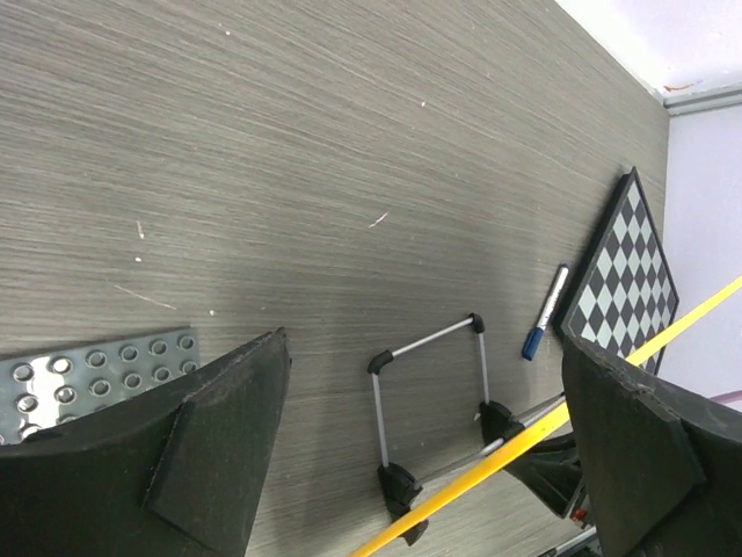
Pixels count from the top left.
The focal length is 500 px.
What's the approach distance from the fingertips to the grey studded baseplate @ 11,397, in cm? 3.4 centimetres.
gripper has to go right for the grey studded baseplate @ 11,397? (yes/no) No.
